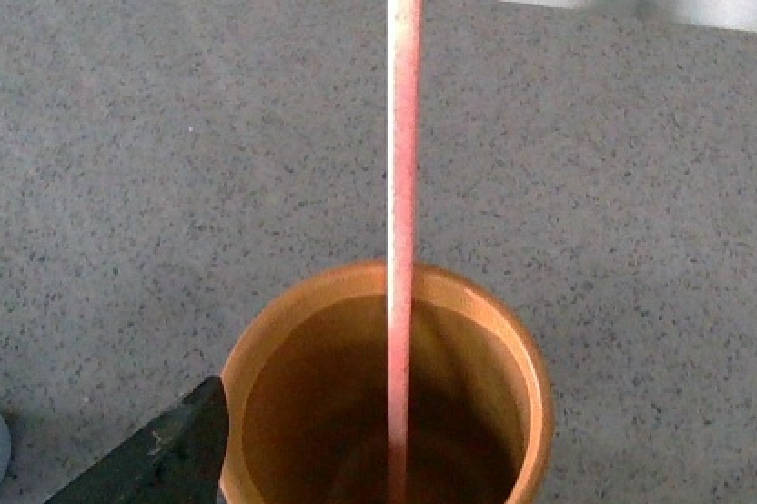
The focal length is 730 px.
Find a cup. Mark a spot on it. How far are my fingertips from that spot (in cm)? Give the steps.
Where the fingertips would meet: at (507, 397), depth: about 10.0 cm
Cup: at (459, 488), depth: about 27.5 cm
Forward = object depth - fingertip depth = 27.5 - 10.0 = 17.5 cm
Right of the fingertips: about -0.5 cm
Down from the fingertips: about 7.4 cm
Straight-line distance = sqrt(forward^2 + right^2 + down^2) = sqrt(17.5^2 + (-0.5)^2 + 7.4^2) = 19.0 cm
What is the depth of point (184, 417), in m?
0.087
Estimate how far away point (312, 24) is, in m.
0.439
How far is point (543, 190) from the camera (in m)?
0.365
